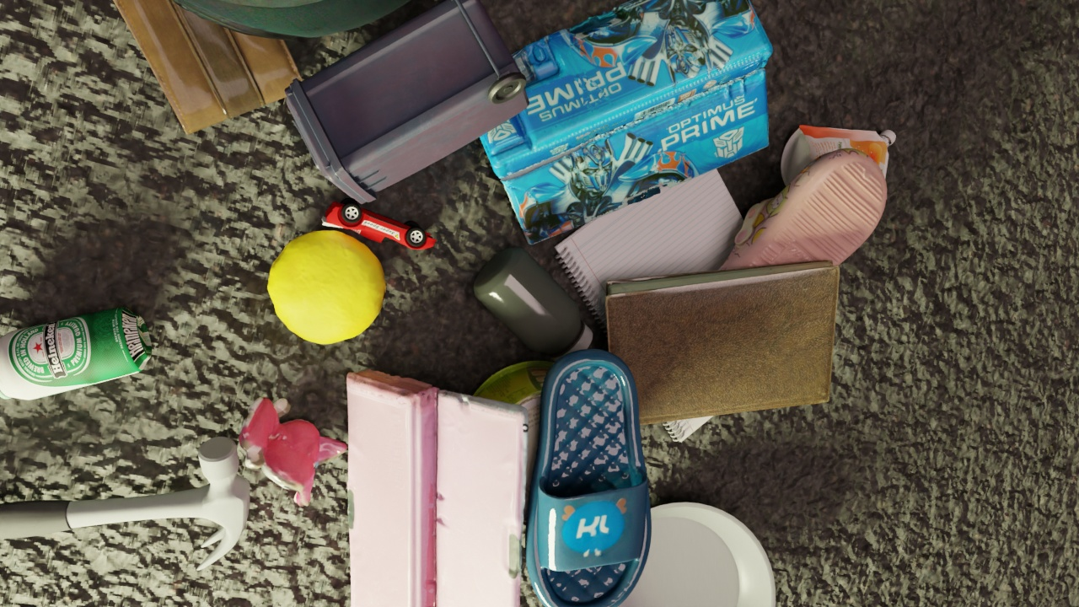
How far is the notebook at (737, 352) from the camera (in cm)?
72.2
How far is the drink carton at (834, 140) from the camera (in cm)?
76.5
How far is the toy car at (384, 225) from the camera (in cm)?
63.7
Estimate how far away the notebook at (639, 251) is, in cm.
75.3
